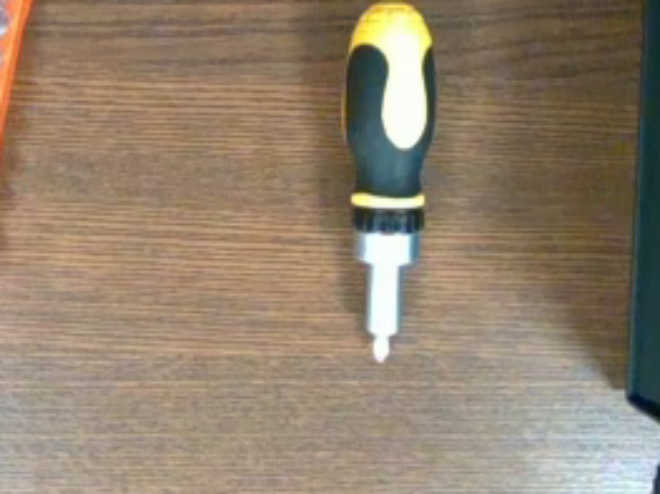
The z-distance from the camera to the spot at pixel 417,111 is 25.9 cm.
From the lens, the spot at pixel 432,219 is about 29.1 cm away.
The depth at the spot at pixel 219,455 is 29.3 cm.
The depth of the spot at pixel 38,101 is 27.7 cm.
Straight-line distance, the spot at pixel 38,101 to the spot at pixel 648,99: 21.4 cm.
As the crow flies, the spot at pixel 583,279 to the spot at pixel 628,462 is 6.8 cm.
